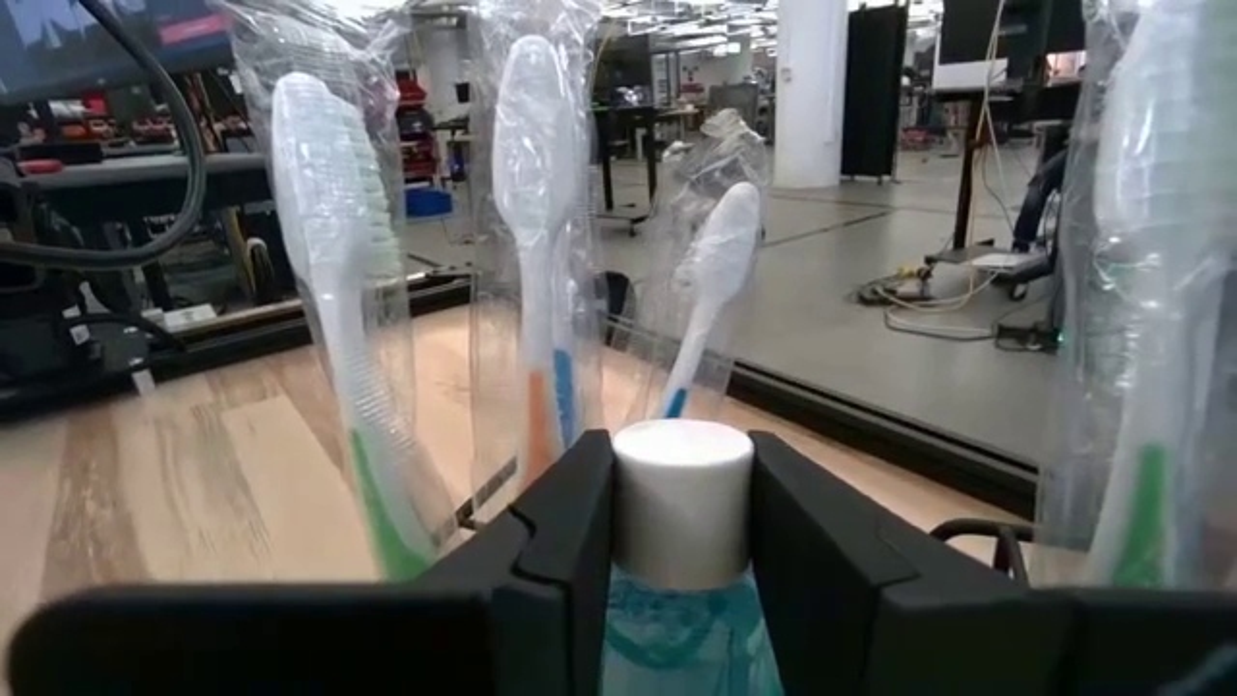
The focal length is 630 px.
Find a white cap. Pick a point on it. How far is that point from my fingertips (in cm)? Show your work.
Where the fingertips would meet: pixel (678, 455), depth ≈ 10.9 cm
White cap: pixel (685, 457), depth ≈ 9.2 cm
Ahead = object depth - fingertip depth = 9.2 - 10.9 = -1.7 cm
Right of the fingertips ≈ -0.1 cm
Down from the fingertips ≈ -0.3 cm
Total distance = √(ahead² + right² + down²) = √((-1.7)² + (-0.1)² + (-0.3)²) = 1.7 cm
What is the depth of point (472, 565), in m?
0.062
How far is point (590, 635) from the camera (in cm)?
7.6
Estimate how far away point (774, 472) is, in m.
0.086
